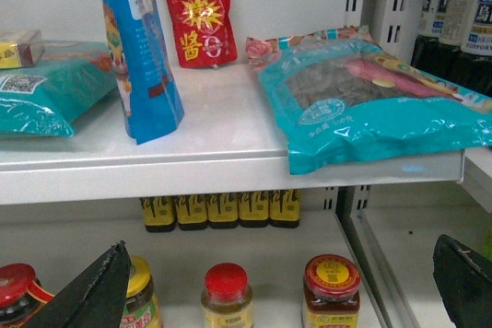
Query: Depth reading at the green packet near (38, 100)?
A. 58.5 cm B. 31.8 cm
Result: B
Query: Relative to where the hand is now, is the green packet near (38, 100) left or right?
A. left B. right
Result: A
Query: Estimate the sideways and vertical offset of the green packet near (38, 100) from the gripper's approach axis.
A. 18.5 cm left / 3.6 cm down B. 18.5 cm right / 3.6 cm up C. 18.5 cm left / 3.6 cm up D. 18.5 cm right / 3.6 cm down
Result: A
